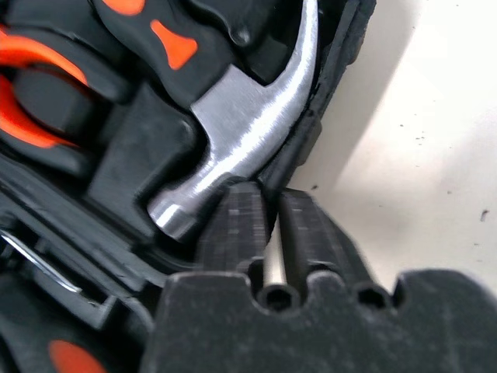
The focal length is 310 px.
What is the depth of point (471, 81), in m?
0.115
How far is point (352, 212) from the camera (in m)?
0.123
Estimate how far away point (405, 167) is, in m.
0.118
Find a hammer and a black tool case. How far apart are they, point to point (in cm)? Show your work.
Hammer: pixel (247, 118), depth: about 10.3 cm
Black tool case: pixel (88, 225), depth: about 11.0 cm
Difference across the image: about 6.8 cm
Depth difference = 11.0 - 10.3 = 0.7 cm
Distance = sqrt(difference across the image^2 + depth difference^2) = sqrt(6.8^2 + 0.7^2) = 6.8 cm
